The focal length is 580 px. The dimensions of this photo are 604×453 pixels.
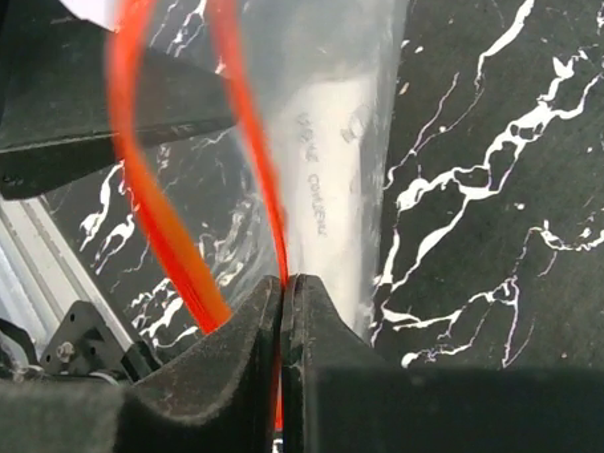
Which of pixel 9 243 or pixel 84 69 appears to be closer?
pixel 84 69

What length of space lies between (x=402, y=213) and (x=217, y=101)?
0.159m

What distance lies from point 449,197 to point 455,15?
0.343 feet

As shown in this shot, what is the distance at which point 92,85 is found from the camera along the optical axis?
17.1cm

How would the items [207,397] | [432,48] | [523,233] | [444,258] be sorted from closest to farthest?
[207,397] < [523,233] < [444,258] < [432,48]

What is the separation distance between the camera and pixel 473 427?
0.032 meters

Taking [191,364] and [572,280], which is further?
[572,280]

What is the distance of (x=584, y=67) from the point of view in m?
0.266

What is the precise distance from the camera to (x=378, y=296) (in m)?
0.303

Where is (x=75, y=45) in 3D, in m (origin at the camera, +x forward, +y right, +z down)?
(0.182, -0.071, -0.057)

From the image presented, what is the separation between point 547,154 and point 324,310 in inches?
7.65

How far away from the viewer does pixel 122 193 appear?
45.6 cm

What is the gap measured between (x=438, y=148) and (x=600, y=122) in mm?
78

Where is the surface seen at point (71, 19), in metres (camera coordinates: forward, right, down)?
(0.190, -0.076, -0.068)

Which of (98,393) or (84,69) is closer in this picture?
(98,393)

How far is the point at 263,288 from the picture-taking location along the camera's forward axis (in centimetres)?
13.1

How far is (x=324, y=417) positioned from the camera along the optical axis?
39 mm

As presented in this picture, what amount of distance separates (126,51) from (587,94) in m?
0.204

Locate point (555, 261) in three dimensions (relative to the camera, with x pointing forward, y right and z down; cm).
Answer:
(25.4, 11.3, 1.5)

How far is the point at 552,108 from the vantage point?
0.270 m

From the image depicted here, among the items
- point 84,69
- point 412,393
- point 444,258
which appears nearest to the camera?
point 412,393

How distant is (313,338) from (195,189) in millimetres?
325

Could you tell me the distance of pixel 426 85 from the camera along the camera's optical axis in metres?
0.314
